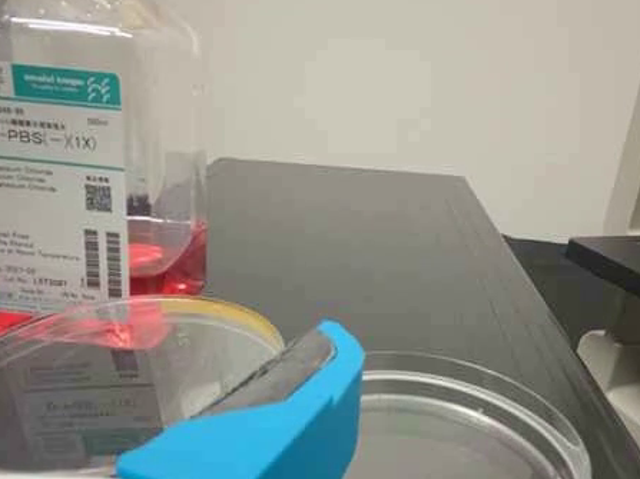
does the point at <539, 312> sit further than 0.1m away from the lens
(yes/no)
Yes.
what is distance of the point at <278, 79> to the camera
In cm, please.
Approx. 101.5cm.
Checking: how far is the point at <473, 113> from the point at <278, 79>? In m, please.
Approx. 0.313m.
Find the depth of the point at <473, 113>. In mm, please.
Approx. 998mm.
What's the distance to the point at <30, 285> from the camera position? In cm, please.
Approx. 22.5cm.
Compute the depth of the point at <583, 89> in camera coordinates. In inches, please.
Approx. 38.3in.
